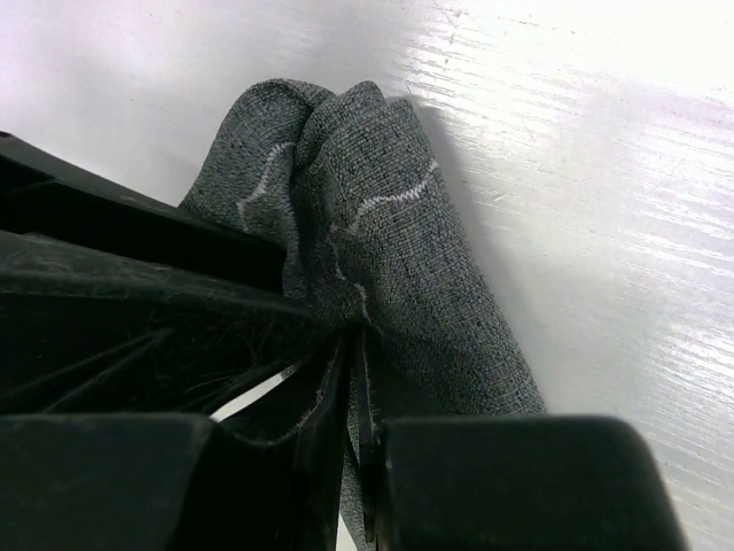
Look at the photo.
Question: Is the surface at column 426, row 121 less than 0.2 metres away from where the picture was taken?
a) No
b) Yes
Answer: b

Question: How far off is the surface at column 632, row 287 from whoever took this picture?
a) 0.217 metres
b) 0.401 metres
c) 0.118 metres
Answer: c

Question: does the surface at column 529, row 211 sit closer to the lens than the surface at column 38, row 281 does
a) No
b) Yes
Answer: a

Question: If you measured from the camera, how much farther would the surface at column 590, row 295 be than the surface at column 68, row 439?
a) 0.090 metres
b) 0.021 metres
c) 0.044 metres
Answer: a

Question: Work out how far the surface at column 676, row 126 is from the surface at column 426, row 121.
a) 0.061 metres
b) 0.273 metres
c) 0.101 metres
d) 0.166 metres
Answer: a

